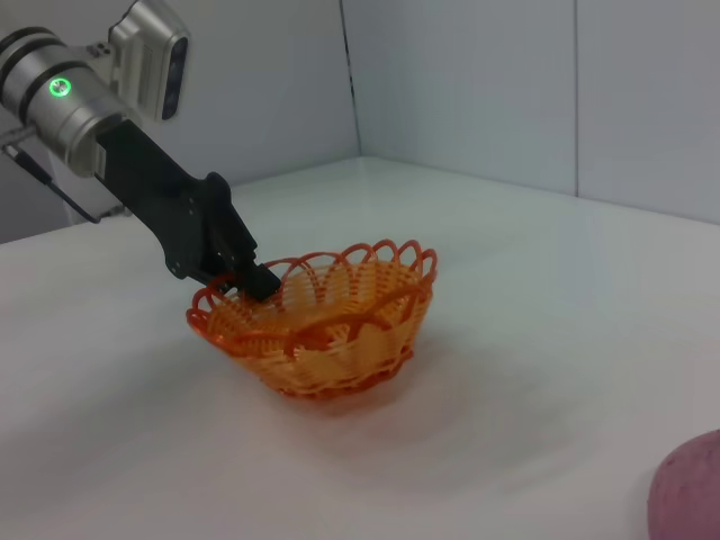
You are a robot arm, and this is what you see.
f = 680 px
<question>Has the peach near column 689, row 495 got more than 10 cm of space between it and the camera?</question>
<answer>Yes.</answer>
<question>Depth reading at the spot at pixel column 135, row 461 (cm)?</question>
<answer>Approximately 33.2 cm.</answer>
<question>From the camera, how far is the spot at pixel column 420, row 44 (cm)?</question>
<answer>Approximately 78.8 cm.</answer>
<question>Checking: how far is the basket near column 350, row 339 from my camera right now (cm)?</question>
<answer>Approximately 32.2 cm.</answer>
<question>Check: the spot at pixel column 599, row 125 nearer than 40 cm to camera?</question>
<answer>No.</answer>
